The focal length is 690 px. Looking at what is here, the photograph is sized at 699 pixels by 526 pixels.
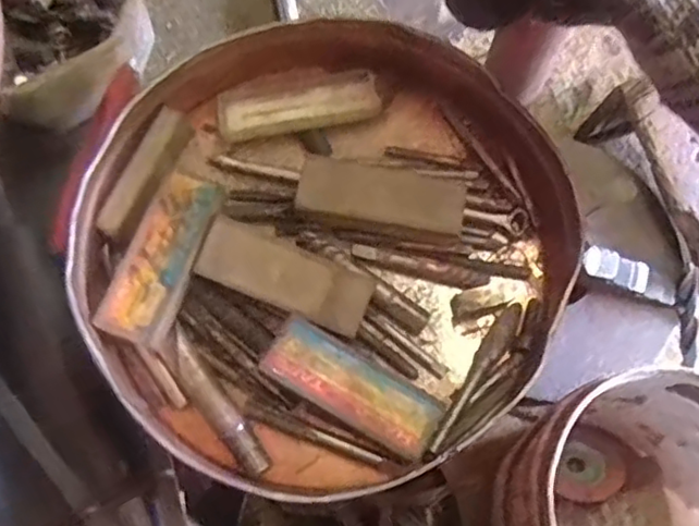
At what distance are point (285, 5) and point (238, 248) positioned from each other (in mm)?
195

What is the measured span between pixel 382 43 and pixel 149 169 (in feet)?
0.401

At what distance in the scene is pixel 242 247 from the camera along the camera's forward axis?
0.294 m

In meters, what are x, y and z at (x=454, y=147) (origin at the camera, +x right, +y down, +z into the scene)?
(0.051, -0.056, 0.336)

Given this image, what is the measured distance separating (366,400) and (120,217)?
0.133 metres

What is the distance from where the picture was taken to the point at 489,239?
32.1 centimetres

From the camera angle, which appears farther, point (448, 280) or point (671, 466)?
point (671, 466)

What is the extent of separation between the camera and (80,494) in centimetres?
30.7

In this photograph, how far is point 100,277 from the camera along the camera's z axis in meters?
0.292

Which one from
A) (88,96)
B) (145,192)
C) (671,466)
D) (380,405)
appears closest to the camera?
(380,405)

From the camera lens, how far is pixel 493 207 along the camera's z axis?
0.324m

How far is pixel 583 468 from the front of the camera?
2.082ft

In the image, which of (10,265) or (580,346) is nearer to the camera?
(10,265)

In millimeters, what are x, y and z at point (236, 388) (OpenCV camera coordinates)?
(-49, 54, 300)

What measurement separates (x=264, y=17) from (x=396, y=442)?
10.88 inches

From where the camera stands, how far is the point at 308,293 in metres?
0.293

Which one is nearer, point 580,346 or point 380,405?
point 380,405

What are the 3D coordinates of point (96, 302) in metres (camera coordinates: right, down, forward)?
(-0.105, 0.016, 0.287)

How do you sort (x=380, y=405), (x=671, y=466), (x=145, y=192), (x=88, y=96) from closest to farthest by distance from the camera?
(x=380, y=405) → (x=145, y=192) → (x=88, y=96) → (x=671, y=466)

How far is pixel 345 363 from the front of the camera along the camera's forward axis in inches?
11.32

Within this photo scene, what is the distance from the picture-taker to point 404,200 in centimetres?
30.7

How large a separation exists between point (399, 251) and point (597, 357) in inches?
14.25

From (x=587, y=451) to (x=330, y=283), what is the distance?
0.456 m
